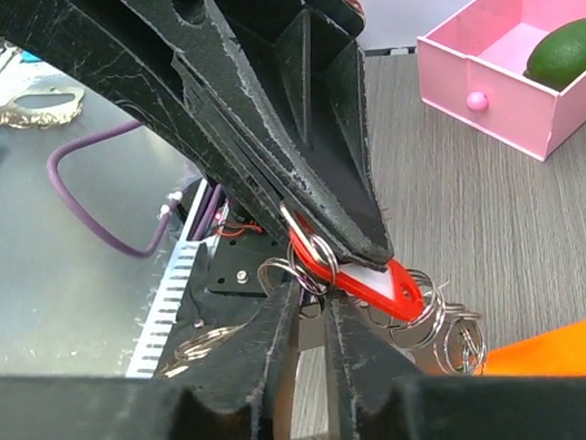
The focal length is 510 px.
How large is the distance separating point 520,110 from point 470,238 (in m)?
0.12

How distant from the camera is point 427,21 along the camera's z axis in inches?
25.03

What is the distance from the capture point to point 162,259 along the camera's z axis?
479 millimetres

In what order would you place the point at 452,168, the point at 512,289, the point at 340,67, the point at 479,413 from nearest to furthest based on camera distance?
the point at 479,413 → the point at 340,67 → the point at 512,289 → the point at 452,168

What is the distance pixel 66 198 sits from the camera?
347 mm

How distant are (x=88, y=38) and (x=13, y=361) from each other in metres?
0.40

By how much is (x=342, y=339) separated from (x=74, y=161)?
1.921 feet

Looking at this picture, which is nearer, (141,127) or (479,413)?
(479,413)

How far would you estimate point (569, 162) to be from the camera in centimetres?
43.5

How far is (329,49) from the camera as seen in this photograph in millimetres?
168

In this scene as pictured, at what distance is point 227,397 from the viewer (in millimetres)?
68

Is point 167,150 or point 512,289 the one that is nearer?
point 512,289

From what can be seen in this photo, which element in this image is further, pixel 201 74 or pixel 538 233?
pixel 538 233

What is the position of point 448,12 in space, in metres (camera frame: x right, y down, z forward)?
(0.191, -0.255, 0.618)

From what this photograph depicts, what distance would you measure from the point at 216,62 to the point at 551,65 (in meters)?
0.42

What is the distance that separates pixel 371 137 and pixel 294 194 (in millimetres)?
401

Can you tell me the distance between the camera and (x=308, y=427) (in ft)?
1.15

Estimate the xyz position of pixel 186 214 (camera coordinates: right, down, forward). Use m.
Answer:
(-0.105, -0.006, 0.510)

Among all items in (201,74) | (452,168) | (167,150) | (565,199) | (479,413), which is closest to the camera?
(479,413)

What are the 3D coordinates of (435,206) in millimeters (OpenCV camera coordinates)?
(126, -12, 442)

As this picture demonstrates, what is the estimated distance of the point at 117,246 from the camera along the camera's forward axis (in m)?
0.37

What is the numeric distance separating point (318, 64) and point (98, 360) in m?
0.35

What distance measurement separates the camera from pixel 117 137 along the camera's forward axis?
0.62 meters
